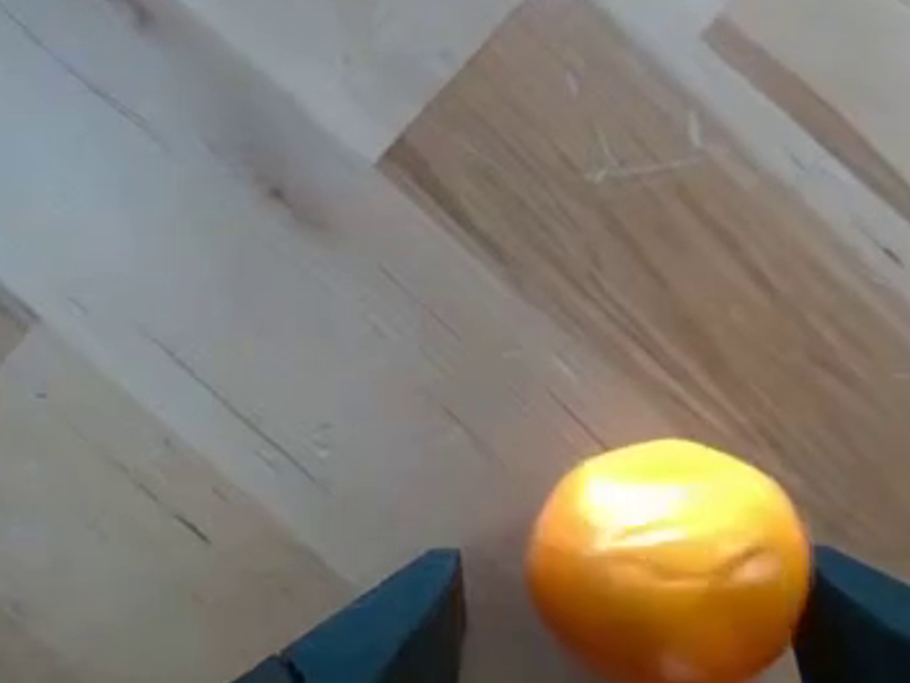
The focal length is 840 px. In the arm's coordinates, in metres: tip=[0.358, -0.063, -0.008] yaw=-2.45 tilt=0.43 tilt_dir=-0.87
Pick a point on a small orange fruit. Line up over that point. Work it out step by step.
Small orange fruit: at (670, 567)
Going straight down, the gripper lands at: (640, 572)
Gap right in the image ≈ 0.001 m
Gap up in the image ≈ 0.003 m
Image right, in the arm's axes = (cos(yaw), sin(yaw)) = (cos(-2.45), sin(-2.45)) = (-0.770, -0.638)
Image up, in the arm's axes = (-sin(yaw), cos(yaw)) = (0.638, -0.770)
Move = gap right · image right + gap up · image up = 0.001 · (-0.770, -0.638) + 0.003 · (0.638, -0.770) = (0.001, -0.003) m
New position = tip + move = (0.358, -0.063) + (0.001, -0.003) = (0.359, -0.066) m
Length of the move = √(0.001² + (-0.003)²) = 0.003 m
Lined up before moving (within 0.02 m)? 0.003 < 0.02, so yes
